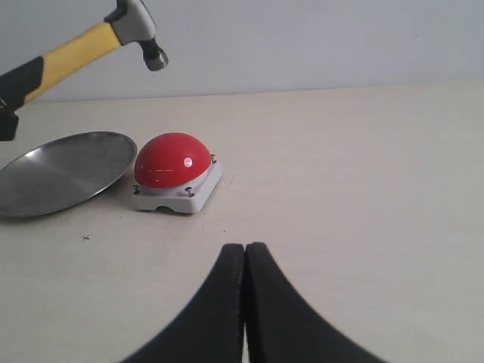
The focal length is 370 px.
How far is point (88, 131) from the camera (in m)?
0.68
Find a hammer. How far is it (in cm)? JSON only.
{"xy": [78, 56], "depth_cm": 35.3}
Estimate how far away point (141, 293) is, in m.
0.34
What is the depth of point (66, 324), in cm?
32.4
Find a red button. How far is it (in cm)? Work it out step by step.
Location: (175, 158)
Edges: (135, 172), (206, 147)
Size in pixels = √((206 - 135)² + (172 - 147)²) = 75 px
Physical size ≈ 8.5 cm
Distance = focal length · physical size / size in pixels = 370 · 8.5 / 75 = 41.9 cm
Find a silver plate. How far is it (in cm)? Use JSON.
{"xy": [63, 173], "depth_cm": 55.5}
